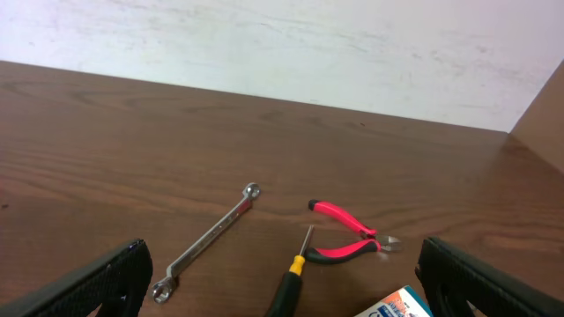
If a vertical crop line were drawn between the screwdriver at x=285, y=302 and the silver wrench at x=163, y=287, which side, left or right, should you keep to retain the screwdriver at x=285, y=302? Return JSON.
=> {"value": "right"}
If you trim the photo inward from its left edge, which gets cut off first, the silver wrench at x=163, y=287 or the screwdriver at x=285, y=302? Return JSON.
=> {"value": "the silver wrench"}
